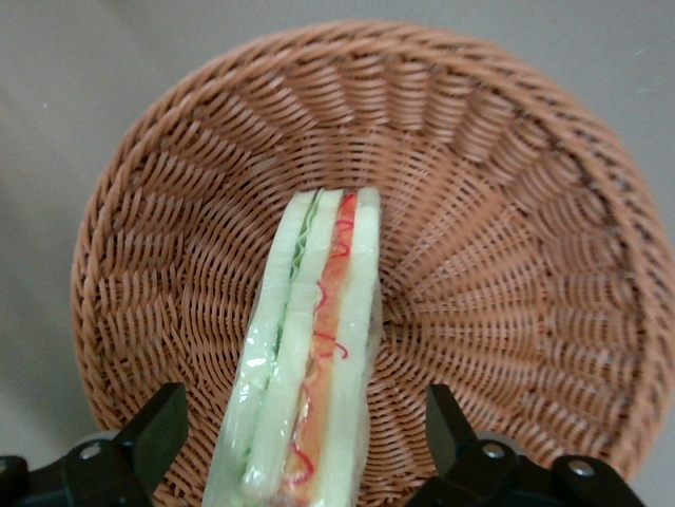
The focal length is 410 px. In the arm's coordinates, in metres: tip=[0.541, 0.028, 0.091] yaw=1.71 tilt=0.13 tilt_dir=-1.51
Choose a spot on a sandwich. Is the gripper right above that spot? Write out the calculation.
Sandwich: pixel (317, 349)
Where the gripper would land: (310, 390)
Error right in the image ≈ 0.003 m
Error up in the image ≈ 0.017 m
Image right, in the arm's axes = (cos(yaw), sin(yaw)) = (cos(1.71), sin(1.71)) = (-0.139, 0.990)
Image up, in the arm's axes = (-sin(yaw), cos(yaw)) = (-0.990, -0.139)
Move = error right · image right + error up · image up = 0.003 · (-0.139, 0.990) + 0.017 · (-0.990, -0.139) = (-0.017, 0.001) m
Goal = tip + move = (0.541, 0.028) + (-0.017, 0.001) = (0.524, 0.029) m
Length of the move = √((-0.017)² + 0.001²) = 0.017 m
Lined up (within 0.02 m)? 0.017 < 0.02, so yes
